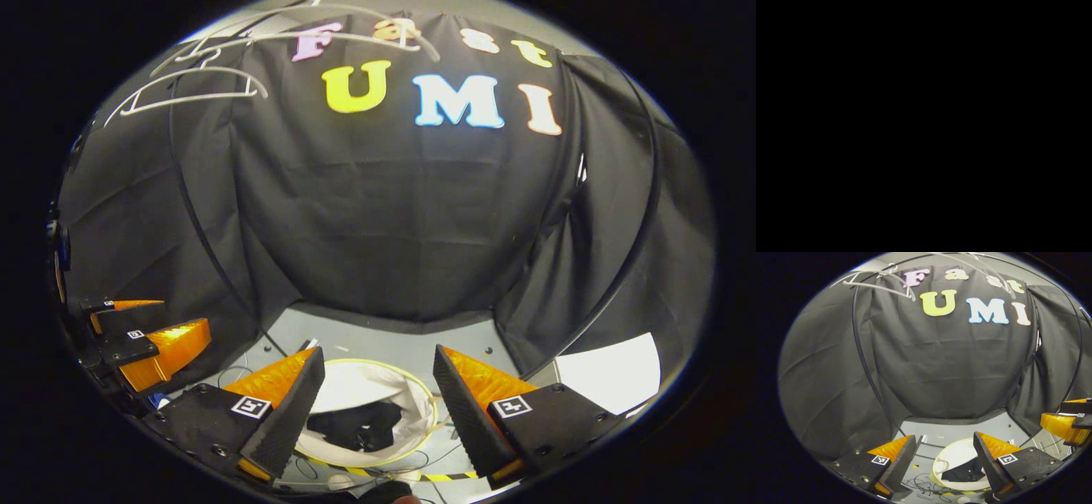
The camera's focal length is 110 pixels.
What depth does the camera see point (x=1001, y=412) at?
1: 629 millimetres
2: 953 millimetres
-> 2: 953 millimetres
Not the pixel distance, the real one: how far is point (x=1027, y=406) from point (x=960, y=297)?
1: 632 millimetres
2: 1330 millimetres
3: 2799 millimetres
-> 2: 1330 millimetres
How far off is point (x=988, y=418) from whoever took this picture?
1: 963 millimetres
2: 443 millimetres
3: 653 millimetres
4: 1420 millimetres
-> 1: 963 millimetres
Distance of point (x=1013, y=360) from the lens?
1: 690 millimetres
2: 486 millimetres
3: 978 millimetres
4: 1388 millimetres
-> 1: 690 millimetres
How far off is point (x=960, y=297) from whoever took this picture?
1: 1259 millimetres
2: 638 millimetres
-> 2: 638 millimetres
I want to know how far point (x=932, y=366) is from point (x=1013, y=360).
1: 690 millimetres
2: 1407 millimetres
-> 1: 690 millimetres
